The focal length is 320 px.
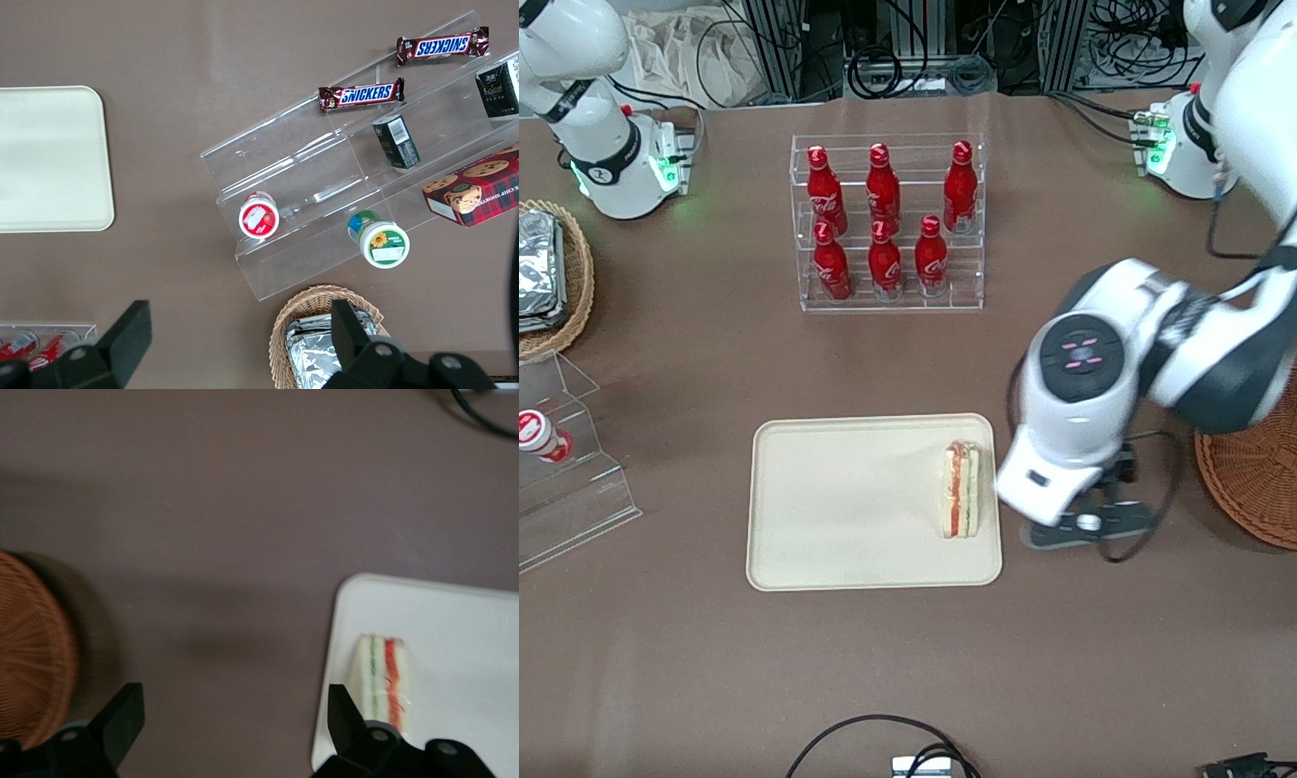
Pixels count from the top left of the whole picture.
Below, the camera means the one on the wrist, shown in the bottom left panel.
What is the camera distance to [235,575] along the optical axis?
390 millimetres

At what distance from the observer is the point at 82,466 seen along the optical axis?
404 millimetres

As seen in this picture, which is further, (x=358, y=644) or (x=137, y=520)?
(x=137, y=520)

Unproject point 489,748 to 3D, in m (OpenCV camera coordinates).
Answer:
(0.266, 0.188, 0.365)

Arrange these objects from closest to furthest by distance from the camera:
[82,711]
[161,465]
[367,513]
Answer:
[367,513] < [161,465] < [82,711]

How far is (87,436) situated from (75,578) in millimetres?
185

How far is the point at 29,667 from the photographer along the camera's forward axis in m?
0.41

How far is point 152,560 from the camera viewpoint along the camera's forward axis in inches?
15.75

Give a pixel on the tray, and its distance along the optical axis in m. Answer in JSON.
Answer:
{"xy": [463, 632], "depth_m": 0.362}

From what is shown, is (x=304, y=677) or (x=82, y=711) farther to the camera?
(x=82, y=711)

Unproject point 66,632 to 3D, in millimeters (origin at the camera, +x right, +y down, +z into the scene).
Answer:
(-228, 52, 365)

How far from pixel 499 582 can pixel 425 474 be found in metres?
0.15

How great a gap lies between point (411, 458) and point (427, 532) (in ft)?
0.28

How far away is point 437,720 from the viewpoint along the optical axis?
370 mm

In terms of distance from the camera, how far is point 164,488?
39.3cm

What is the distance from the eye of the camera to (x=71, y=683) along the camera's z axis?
370 mm

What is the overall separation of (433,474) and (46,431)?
1.591 ft

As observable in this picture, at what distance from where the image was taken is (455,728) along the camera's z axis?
0.37 meters
